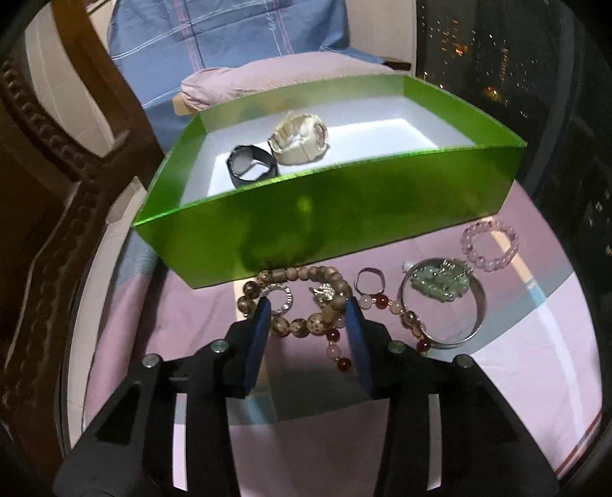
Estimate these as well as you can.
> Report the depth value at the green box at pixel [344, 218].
5.1 inches
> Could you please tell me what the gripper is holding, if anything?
Nothing; its fingers are open.
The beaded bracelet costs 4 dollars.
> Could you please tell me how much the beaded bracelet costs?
4 dollars
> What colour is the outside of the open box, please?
The outside of the box is shiny green.
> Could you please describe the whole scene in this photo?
An open, shiny green box with a white interior sits on a cloth-covered surface, with a dark watch and a pale watch inside it. Several beaded bracelets, a metal bangle and other small pieces of jewellery lie in front of the box. Two black gripper fingers reach in from the bottom, and part of a carved dark wooden chair is visible on the left.
